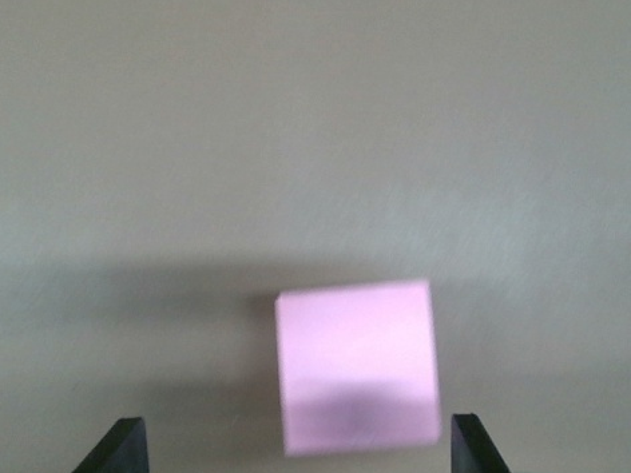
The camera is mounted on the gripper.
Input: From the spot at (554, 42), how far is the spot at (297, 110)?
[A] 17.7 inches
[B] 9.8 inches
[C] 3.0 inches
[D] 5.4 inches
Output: D
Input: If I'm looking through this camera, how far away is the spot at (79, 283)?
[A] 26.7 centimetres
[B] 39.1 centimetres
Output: A
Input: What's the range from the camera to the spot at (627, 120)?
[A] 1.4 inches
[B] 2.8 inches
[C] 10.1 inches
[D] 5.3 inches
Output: C
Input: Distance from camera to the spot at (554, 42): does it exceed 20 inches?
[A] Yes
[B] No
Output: B
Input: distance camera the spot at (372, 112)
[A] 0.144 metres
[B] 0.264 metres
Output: B
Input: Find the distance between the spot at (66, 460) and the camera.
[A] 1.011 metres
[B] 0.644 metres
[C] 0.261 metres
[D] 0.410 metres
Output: C
